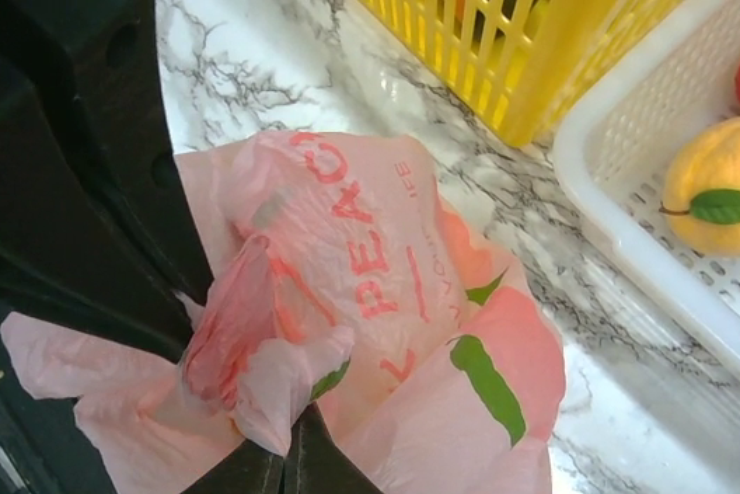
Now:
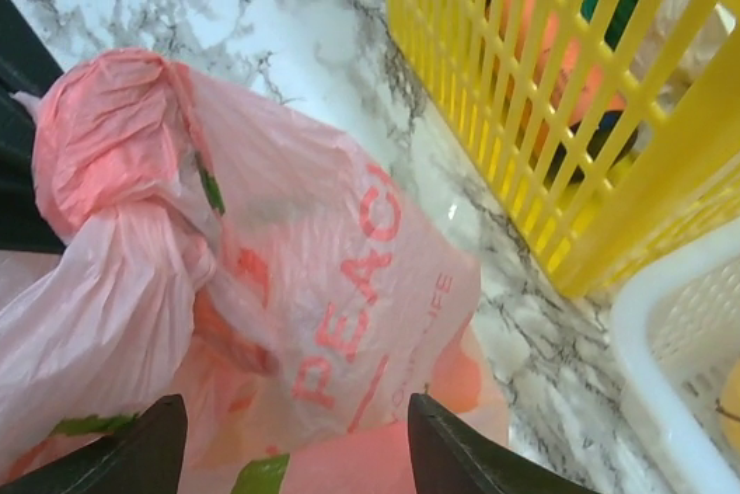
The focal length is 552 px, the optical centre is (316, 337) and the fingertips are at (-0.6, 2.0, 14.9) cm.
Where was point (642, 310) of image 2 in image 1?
[579, 143]
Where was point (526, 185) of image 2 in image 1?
[456, 54]
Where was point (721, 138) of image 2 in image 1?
out of view
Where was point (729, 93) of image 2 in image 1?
out of view
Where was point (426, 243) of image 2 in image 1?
[370, 152]
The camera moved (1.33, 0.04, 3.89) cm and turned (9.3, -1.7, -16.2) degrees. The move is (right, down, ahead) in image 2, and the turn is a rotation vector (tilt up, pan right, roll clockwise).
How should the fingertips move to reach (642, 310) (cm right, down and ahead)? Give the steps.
In image 1: (579, 143)
Lens distortion: small
Without the rotation = (579, 143) rotated by (-9.3, 1.7, 16.2) degrees = (621, 316)
Parallax in x = 621 - 642 = -21 px
Pixels from centre = 621 - 316 = 305 px
Depth = (focal length · move right - pixels from centre · move ahead) / parallax = (552 · 1.33 - 305 · 3.89) / (-21) = (734.16 - 1186.45) / (-21) = -452.29 / (-21) = 21.5 cm
Right of the camera ≈ 12.9 cm
Down from the camera ≈ -1.0 cm
Offset = (right, down, depth) - fingertips = (12.9, -1.0, 21.5) - (-0.6, 2.0, 14.9) = (13.5, -3.0, 6.6) cm
If I closed now, would that point be between the fingertips? no
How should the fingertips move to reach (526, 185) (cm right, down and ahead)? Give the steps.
In image 1: (456, 54)
Lens distortion: small, but the shift is too small to rely on once the turn is undone
Estimated depth ≈ 31.2 cm
Right of the camera = (x - centre x) · depth / focal length = (526 - 316) · 31.2 / 552 = 11.9 cm
Down from the camera = (y - centre y) · depth / focal length = (185 - 337) · 31.2 / 552 = -8.6 cm
Offset = (right, down, depth) - fingertips = (11.9, -8.6, 31.2) - (-0.6, 2.0, 14.9) = (12.5, -10.6, 16.3) cm
If I closed now, would that point be between the fingertips? no
